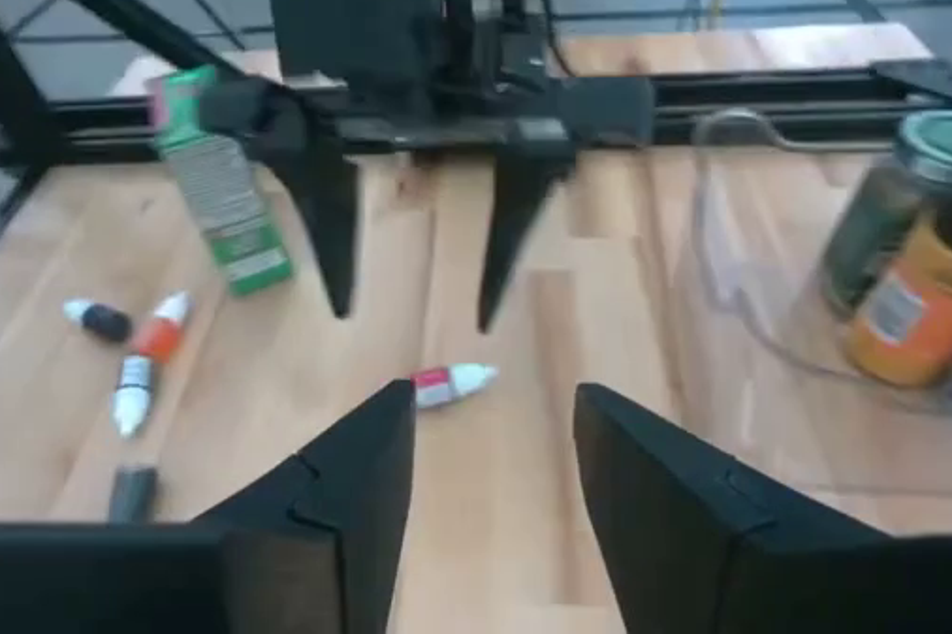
the white cap at (174, 307) lateral side: left
the white cap at (174, 307) distance along gripper axis: 26.3 cm
